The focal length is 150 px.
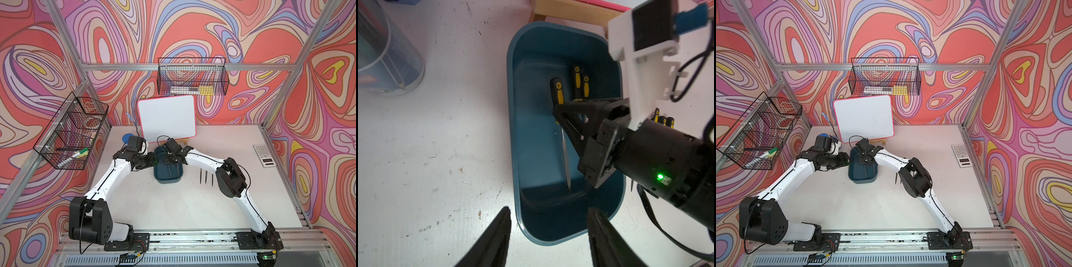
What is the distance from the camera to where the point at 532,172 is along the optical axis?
0.23 m

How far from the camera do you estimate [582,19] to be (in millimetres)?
202

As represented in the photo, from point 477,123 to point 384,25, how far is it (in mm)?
114

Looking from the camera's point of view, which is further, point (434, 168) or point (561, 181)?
point (561, 181)

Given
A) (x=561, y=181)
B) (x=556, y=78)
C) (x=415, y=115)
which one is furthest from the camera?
(x=561, y=181)

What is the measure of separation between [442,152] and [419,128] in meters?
0.04

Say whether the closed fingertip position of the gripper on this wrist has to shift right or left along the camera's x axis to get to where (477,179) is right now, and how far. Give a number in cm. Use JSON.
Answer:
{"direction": "left", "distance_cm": 8.7}

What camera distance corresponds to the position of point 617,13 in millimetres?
209

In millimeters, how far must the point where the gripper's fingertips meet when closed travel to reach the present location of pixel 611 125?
82

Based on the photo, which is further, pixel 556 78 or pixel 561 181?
pixel 561 181

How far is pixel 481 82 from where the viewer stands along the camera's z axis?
8.20 inches

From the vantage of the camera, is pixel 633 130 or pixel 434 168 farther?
pixel 434 168

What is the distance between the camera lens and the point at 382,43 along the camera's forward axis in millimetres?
118

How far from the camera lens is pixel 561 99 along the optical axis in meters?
0.22

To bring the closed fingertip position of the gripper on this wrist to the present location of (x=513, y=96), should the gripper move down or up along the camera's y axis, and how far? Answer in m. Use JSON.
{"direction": "up", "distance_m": 0.085}

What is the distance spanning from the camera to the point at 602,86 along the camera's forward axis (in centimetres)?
23.4

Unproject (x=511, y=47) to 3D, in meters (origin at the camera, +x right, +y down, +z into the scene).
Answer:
(-0.025, -0.084, 0.156)

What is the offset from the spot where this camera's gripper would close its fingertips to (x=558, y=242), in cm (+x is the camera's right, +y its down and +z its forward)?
(1.8, 7.2, 8.2)

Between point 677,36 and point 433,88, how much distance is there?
0.793ft

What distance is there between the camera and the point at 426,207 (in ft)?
0.63

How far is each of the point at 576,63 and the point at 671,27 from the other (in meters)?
0.16

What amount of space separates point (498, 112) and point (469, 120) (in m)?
0.04

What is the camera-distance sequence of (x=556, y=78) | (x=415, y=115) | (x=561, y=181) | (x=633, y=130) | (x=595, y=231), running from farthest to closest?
(x=561, y=181)
(x=556, y=78)
(x=415, y=115)
(x=633, y=130)
(x=595, y=231)

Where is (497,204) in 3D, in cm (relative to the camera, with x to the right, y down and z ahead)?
(-5.4, 9.4, 21.9)

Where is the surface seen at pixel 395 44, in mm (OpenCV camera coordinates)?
(-113, -68, 130)

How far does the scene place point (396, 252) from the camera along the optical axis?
185 millimetres

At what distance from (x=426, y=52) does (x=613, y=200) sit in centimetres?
30.8
